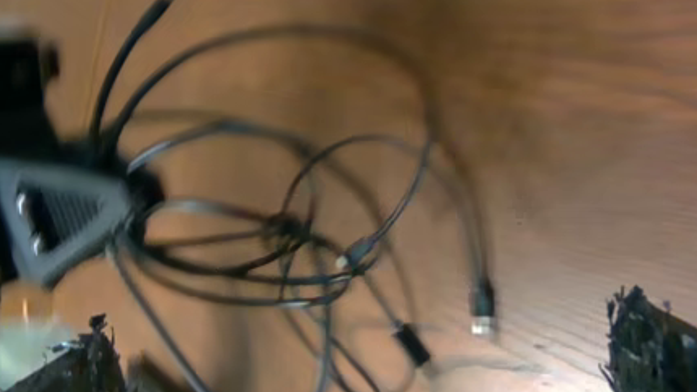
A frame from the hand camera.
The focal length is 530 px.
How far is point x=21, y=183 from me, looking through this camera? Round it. 0.23 meters.
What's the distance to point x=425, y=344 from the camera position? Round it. 0.43 meters.
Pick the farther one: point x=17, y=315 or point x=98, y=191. Point x=17, y=315.
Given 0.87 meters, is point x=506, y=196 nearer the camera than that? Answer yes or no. Yes.
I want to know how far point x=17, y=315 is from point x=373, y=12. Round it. 0.87 meters.
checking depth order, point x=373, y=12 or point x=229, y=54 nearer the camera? Point x=373, y=12.
